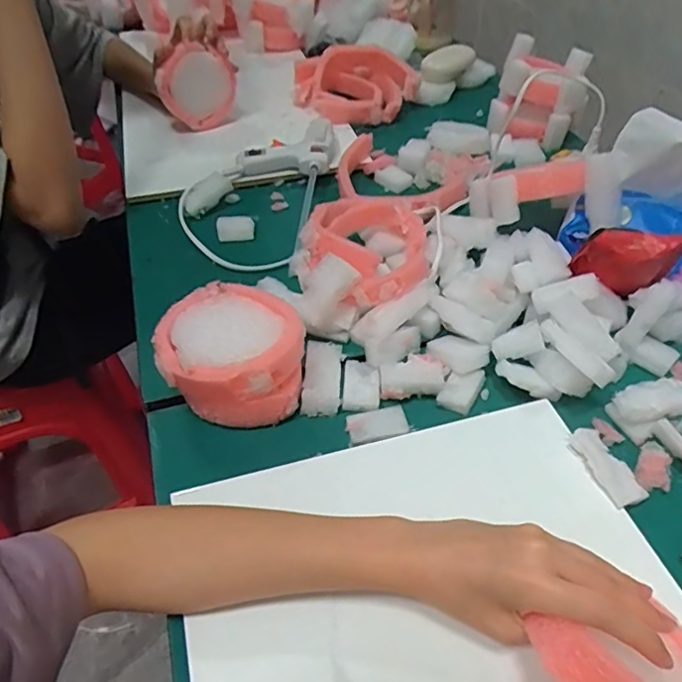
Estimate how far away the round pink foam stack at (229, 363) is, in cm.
45.6
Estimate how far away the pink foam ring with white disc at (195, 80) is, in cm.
73.9
